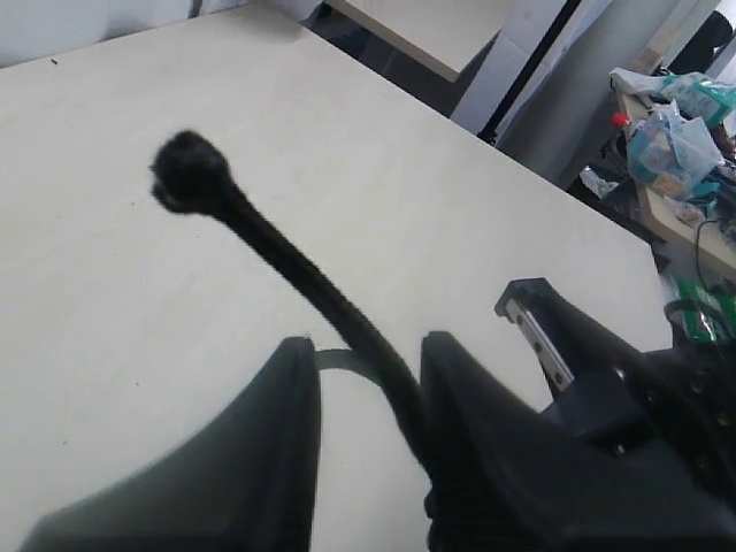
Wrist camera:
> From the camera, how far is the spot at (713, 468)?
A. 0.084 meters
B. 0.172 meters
B. 0.172 meters
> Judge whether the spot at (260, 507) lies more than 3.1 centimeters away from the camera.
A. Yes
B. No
A. Yes
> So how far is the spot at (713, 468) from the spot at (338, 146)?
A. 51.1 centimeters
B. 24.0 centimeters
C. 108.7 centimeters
A. 51.1 centimeters
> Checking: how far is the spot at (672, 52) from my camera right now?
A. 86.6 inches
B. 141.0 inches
A. 86.6 inches
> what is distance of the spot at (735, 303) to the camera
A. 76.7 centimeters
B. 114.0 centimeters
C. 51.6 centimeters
B. 114.0 centimeters
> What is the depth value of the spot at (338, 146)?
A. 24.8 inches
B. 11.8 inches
A. 24.8 inches
